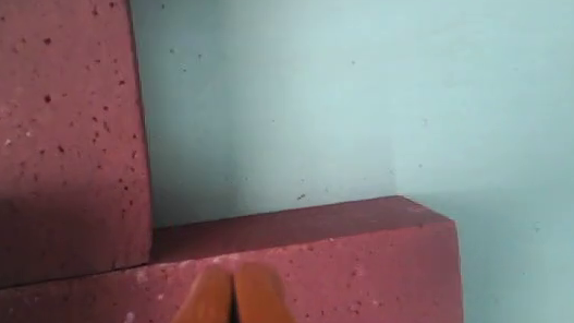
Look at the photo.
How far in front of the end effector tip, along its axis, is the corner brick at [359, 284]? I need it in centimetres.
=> 7.1
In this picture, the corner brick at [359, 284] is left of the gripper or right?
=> right
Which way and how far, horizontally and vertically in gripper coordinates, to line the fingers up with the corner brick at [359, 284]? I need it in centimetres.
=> 4.6 to the right; 4.1 down
